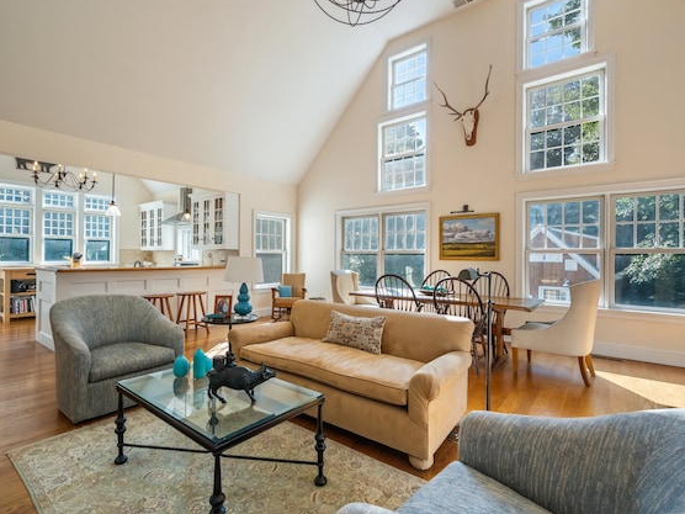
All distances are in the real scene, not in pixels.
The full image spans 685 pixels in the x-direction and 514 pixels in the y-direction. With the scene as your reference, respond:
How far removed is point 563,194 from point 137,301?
5126mm

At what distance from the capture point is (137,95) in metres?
4.40

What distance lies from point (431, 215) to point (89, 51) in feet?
16.1

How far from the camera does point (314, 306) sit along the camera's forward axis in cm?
342

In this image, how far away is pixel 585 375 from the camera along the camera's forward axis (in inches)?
135

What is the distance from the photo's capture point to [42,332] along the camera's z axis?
4.55 metres

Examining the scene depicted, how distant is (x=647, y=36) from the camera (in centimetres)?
414

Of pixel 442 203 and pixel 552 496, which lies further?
pixel 442 203

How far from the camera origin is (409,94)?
5979mm

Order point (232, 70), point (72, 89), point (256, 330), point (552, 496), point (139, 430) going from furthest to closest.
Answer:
point (232, 70)
point (72, 89)
point (256, 330)
point (139, 430)
point (552, 496)

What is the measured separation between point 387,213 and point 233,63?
3340 millimetres

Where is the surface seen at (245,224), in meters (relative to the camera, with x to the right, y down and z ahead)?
(-1.85, -0.61, 6.54)

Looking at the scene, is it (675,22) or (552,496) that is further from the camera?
(675,22)

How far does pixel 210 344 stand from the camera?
4.55m

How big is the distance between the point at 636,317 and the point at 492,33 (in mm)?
4224

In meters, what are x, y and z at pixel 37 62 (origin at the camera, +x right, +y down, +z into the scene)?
(-3.27, -2.09, 3.60)

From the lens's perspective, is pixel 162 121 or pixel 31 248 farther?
pixel 31 248

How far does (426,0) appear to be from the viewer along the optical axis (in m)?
5.12

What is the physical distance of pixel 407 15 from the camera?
540 cm

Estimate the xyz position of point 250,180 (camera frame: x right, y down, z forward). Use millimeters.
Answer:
(-1774, -1466, 6615)

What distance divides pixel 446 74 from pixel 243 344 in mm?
5012

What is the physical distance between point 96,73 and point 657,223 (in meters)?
6.79

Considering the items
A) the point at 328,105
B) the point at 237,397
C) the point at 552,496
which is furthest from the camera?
the point at 328,105
